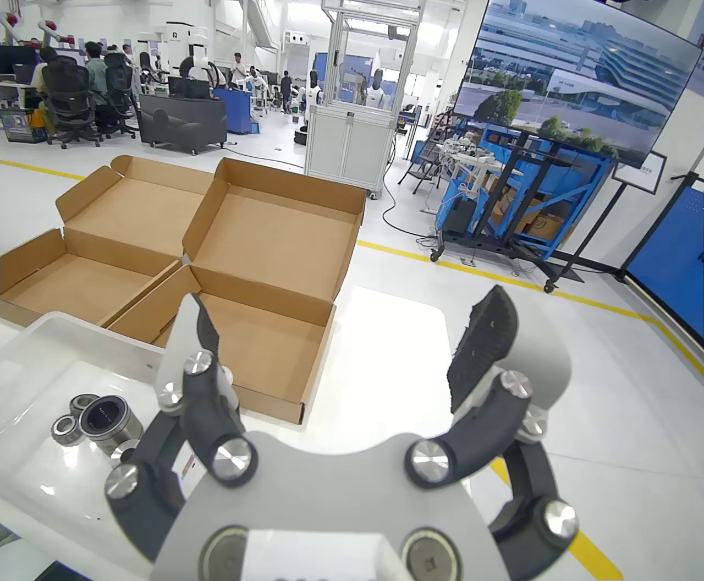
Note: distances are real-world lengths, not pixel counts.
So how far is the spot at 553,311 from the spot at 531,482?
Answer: 194 cm
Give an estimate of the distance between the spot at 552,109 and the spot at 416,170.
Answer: 190 cm
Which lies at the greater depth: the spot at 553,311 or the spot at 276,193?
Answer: the spot at 553,311
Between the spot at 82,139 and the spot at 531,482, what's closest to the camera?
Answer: the spot at 531,482
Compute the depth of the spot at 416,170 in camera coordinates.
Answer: 318 cm
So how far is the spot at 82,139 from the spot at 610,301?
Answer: 501 cm
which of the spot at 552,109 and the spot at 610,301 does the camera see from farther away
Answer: the spot at 610,301
